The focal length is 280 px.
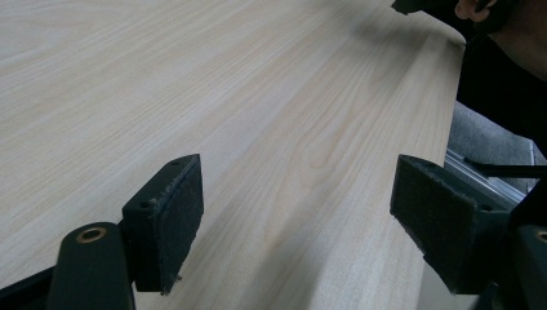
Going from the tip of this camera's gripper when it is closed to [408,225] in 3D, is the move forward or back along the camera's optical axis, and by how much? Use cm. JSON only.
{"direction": "back", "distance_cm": 2.3}

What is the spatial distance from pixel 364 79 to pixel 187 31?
0.135 meters

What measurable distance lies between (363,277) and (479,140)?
161.7 cm

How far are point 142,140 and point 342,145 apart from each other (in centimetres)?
10.9

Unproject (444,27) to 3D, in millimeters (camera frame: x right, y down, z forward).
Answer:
(200, -147, 321)

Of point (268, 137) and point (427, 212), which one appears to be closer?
point (427, 212)

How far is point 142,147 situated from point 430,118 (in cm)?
19.4

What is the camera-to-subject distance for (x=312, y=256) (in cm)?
12.1

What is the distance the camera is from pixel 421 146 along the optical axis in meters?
0.183

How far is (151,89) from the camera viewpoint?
0.508ft

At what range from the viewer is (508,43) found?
0.859 feet

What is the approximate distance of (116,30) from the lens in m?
0.178

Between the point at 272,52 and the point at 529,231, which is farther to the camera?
the point at 272,52

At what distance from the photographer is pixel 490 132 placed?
1.454 metres

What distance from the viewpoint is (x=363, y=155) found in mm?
165

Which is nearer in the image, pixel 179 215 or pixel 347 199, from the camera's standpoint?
pixel 179 215

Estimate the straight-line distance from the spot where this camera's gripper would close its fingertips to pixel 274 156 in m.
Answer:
0.037

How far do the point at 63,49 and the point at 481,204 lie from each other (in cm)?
20.4

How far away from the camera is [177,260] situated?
0.247 feet

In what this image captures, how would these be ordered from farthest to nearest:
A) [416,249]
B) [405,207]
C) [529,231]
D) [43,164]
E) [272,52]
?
[272,52] → [416,249] → [43,164] → [405,207] → [529,231]

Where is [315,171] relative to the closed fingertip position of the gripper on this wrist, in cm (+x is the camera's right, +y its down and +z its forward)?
(1.2, 0.2, 3.7)

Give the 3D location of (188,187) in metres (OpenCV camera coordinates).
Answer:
(-0.025, 0.010, 0.084)

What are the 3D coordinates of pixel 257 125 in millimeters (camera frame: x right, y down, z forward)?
(-8, -16, 158)

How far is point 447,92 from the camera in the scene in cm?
23.5

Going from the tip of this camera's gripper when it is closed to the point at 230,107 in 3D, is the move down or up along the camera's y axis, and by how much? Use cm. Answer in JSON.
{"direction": "up", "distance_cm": 3.4}

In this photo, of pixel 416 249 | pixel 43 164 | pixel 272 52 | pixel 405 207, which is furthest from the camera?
pixel 272 52

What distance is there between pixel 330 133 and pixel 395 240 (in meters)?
0.069
